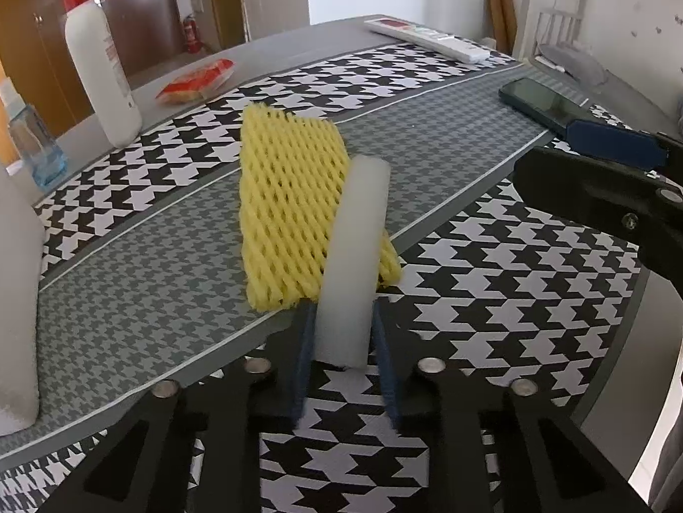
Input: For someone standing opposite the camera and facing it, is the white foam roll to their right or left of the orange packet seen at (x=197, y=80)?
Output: Left
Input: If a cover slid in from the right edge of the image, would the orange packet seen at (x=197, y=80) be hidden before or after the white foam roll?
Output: After
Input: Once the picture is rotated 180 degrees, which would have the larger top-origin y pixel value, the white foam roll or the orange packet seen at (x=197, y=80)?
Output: The orange packet
